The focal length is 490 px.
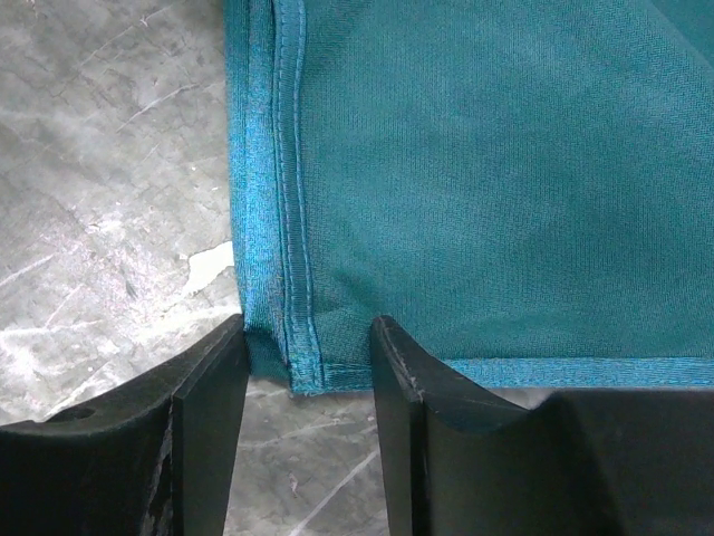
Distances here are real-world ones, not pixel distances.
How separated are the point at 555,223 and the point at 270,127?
9.3 centimetres

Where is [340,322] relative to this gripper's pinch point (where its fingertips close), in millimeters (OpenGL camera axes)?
(9, 1, -2)

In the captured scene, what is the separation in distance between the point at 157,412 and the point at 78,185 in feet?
0.34

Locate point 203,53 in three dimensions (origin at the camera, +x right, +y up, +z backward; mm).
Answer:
(-48, 67, -148)

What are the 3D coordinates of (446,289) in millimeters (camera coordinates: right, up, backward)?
(28, -7, -152)

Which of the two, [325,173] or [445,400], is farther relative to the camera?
[325,173]

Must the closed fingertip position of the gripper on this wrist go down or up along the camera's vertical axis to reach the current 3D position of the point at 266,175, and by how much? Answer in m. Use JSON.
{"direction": "up", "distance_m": 0.046}

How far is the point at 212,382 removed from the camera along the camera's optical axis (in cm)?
9.8

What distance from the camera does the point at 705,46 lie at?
0.512 feet

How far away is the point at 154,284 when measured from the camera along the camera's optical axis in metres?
0.15

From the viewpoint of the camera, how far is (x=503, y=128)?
0.498ft

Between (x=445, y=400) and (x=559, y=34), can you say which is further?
(x=559, y=34)

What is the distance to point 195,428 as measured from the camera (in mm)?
85

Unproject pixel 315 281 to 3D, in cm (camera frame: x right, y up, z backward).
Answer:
(-1.3, -0.4, -14.8)

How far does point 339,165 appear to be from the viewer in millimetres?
149

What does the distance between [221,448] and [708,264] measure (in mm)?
156

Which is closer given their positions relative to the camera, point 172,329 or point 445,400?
point 445,400

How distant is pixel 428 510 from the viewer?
2.60 inches

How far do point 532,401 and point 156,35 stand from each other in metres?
0.17

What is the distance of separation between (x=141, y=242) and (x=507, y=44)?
129 millimetres

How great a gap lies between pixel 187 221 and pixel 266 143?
3.5cm

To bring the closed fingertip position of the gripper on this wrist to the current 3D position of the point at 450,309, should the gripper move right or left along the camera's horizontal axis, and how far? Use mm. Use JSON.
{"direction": "right", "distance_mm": 43}

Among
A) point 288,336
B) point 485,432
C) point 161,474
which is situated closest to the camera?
point 485,432

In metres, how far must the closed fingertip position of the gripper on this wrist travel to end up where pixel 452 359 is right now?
0.04

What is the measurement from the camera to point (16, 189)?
0.14 m

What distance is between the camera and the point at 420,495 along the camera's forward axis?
69 mm

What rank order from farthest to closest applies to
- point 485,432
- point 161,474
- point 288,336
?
point 288,336
point 161,474
point 485,432
